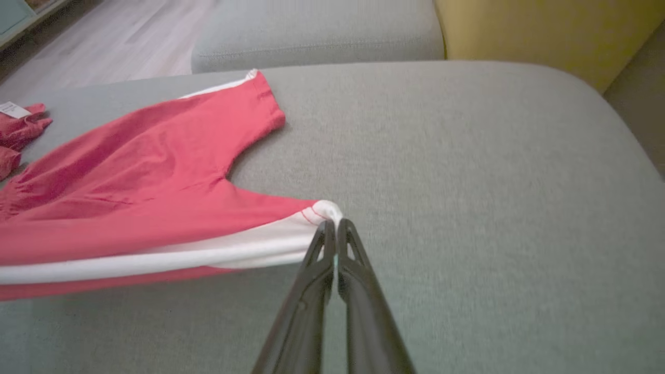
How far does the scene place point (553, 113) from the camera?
1.053 feet

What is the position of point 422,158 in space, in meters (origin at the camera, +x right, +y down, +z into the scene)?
(0.098, -0.055, 0.281)

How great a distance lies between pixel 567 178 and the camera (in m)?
0.261

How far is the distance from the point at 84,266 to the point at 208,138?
0.592 ft

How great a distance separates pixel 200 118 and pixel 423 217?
0.302m

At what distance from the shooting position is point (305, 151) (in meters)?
0.298

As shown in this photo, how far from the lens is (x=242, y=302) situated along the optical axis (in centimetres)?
21.9

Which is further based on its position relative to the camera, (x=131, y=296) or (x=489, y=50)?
(x=489, y=50)

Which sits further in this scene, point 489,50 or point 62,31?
point 62,31

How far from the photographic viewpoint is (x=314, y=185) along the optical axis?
0.270 metres

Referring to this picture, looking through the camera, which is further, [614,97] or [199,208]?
[614,97]

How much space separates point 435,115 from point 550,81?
0.208 m

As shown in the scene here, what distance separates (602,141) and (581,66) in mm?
248

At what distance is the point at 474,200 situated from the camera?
0.818 feet

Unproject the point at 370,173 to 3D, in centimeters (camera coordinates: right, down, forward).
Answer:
(4.0, -3.7, 27.3)

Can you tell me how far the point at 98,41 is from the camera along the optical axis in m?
1.549

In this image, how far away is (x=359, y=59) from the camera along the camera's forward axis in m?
0.509

